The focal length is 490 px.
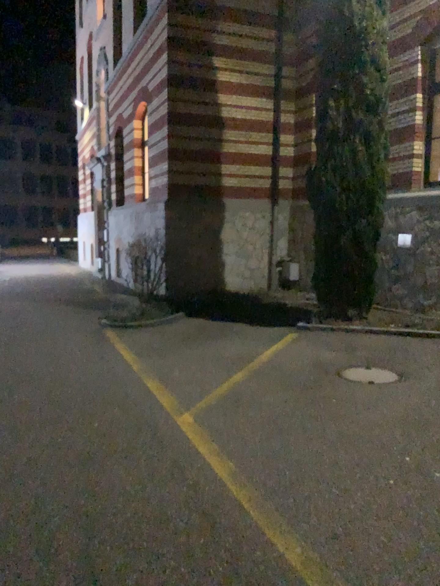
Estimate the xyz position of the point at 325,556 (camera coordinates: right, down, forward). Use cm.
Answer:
(51, 129, 235)

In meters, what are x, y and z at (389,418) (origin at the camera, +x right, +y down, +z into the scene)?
(1.40, 1.09, 4.03)

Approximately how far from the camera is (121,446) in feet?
12.0

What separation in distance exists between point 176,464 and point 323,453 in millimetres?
1020

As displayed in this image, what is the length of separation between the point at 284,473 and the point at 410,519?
80 cm

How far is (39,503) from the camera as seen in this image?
114 inches

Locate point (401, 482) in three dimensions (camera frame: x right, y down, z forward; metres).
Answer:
(1.11, 1.20, 3.01)

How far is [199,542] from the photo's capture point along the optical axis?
2.49 metres

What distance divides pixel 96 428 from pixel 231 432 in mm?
1113

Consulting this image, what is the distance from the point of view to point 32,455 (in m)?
3.53

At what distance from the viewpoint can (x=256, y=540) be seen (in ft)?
8.16

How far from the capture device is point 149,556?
2.39 m

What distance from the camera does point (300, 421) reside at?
404 cm

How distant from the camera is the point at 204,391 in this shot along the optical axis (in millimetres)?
4797

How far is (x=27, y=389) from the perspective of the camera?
491 centimetres
